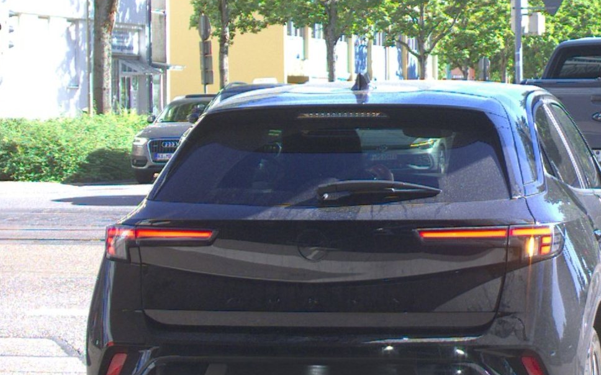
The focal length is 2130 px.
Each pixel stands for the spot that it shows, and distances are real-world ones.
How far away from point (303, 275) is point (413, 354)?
0.43 metres

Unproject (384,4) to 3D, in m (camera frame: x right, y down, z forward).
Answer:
(2.81, -6.11, 71.06)

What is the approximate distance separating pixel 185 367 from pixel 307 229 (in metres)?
0.66

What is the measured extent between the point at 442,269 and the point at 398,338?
272mm

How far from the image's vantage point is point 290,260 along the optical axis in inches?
268

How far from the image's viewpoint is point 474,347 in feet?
21.9

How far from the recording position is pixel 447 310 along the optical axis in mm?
6694

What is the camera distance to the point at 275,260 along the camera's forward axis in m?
6.84

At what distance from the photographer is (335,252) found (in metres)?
6.77

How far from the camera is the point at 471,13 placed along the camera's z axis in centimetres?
7931

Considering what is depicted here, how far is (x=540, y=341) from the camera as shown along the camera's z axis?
6.69 metres

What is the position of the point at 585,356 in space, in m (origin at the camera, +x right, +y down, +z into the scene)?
(0.90, 0.53, 6.71)

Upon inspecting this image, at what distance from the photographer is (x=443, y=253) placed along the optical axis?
673cm

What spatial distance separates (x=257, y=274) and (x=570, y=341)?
102cm

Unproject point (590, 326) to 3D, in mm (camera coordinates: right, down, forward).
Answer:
(953, 455, 6963)

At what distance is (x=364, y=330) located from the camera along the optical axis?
6751 mm

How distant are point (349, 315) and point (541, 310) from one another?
60 centimetres

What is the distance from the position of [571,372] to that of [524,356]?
157mm
